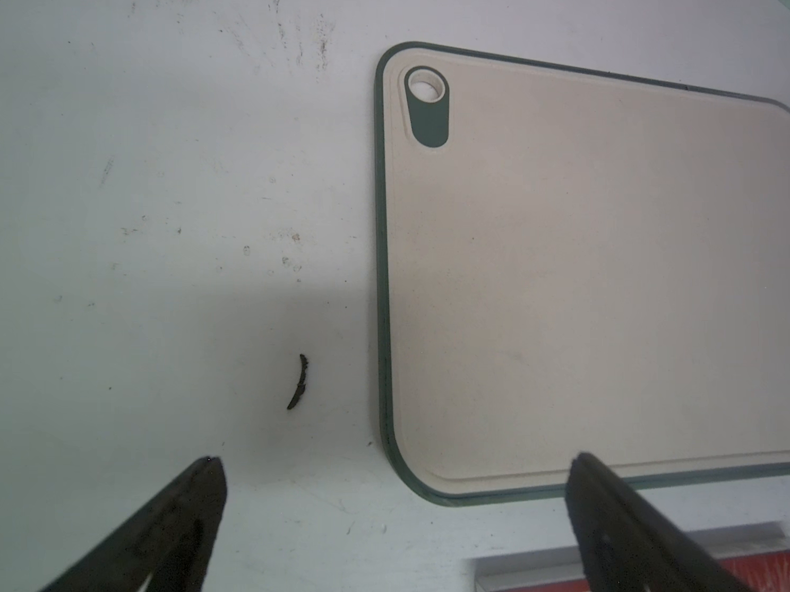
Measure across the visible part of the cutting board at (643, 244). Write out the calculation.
Actual span ≈ 29.4 cm
Endpoints: (641, 79), (647, 484)
Apparent span = √((647 − 641)² + (484 − 79)²) = 405 px
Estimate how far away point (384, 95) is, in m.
0.250
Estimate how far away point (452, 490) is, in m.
0.177
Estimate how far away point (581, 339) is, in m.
0.217
